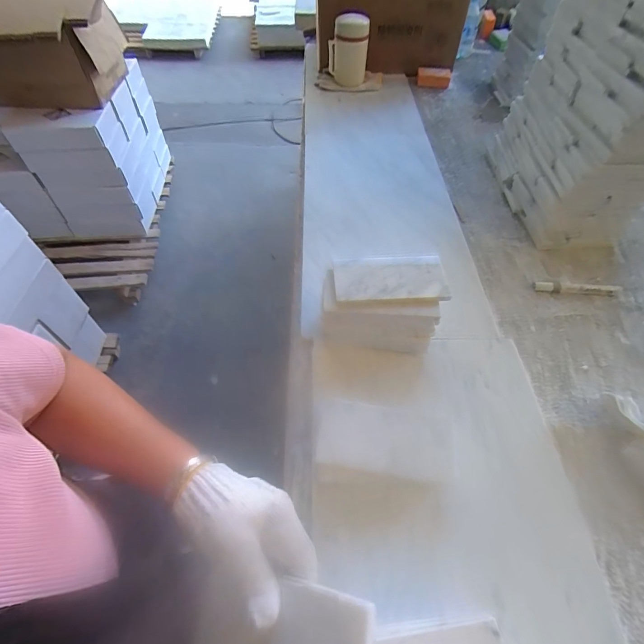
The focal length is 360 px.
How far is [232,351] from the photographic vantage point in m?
1.523

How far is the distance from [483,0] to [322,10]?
530 mm

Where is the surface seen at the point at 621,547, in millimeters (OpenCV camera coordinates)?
(329, 248, 396)

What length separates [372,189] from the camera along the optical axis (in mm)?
724

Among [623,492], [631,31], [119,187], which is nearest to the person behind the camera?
[623,492]

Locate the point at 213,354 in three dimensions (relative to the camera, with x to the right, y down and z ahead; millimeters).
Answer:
(-448, 134, 1487)

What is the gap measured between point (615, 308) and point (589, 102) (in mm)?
328

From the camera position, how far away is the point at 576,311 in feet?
1.914

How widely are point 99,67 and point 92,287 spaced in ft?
2.379

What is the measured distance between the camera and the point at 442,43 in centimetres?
105.1

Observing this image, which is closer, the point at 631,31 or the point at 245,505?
the point at 245,505

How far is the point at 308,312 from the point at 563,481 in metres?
0.403

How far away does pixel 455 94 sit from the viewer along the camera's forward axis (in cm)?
100.4

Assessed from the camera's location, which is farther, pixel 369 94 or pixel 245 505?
pixel 369 94

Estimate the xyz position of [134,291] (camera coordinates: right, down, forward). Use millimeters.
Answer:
(-739, -120, 1418)

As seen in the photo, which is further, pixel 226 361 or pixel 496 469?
pixel 226 361

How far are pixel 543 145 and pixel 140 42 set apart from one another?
1.956 metres

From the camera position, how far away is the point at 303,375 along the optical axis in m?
0.521

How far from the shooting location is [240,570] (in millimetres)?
269

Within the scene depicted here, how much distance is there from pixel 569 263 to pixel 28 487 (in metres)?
0.791

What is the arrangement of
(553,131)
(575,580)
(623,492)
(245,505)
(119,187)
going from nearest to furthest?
1. (245,505)
2. (575,580)
3. (623,492)
4. (553,131)
5. (119,187)

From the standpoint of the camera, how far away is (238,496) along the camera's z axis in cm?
29.4

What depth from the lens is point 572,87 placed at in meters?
0.605
